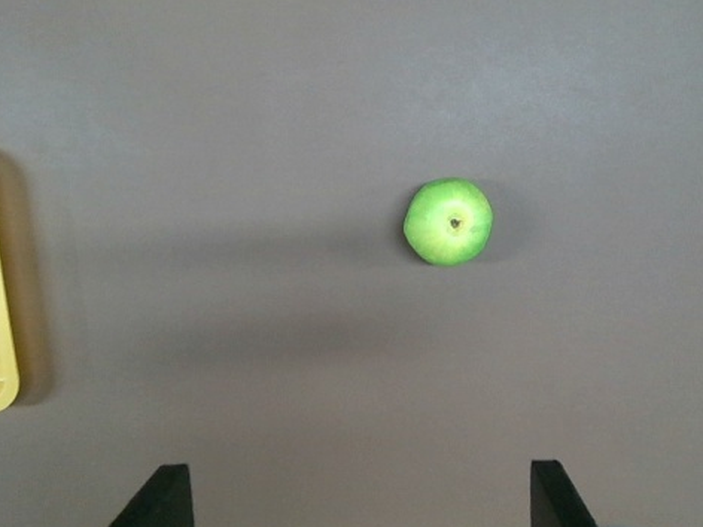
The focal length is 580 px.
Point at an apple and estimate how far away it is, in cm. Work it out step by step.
Pixel: (447, 224)
Edges: (404, 221), (492, 221)
Apparent size = 492 - 404 = 88 px
Actual size ≈ 7.7 cm
Depth = focal length * actual size / apparent size = 580 * 7.7 / 88 = 50.8 cm
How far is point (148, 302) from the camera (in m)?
0.58
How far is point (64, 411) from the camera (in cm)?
60.3
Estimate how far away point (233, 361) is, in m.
0.59
